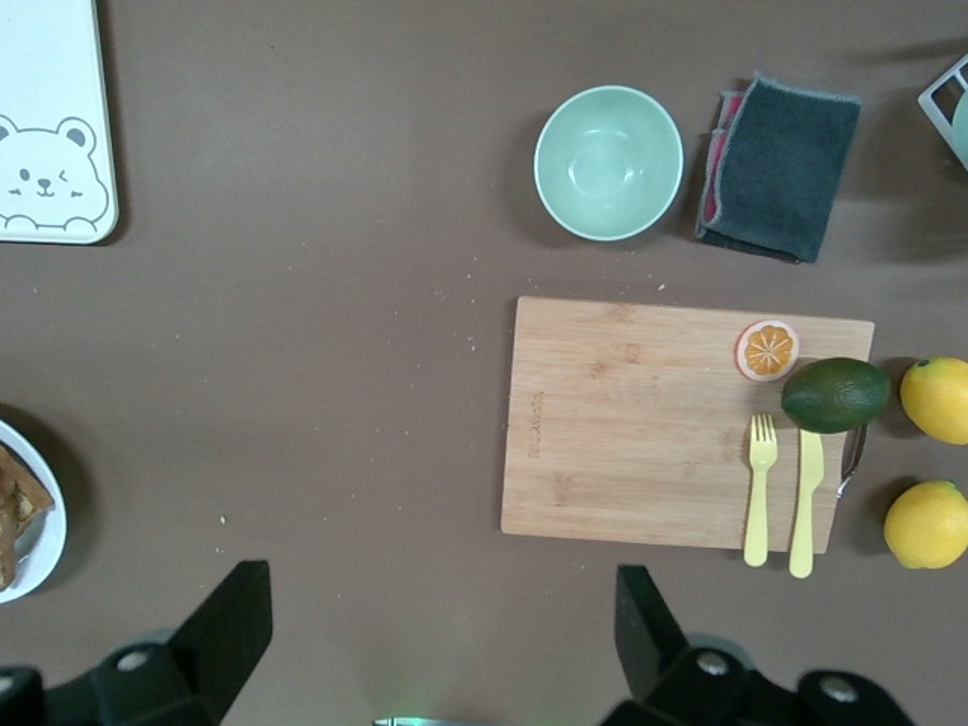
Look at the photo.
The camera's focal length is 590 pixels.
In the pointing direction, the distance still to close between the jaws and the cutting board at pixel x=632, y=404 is 389 millimetres.
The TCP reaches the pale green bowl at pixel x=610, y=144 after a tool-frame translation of 119 millimetres to the right, 209 millimetres up and 361 millimetres forward.
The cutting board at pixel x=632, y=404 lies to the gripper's right.
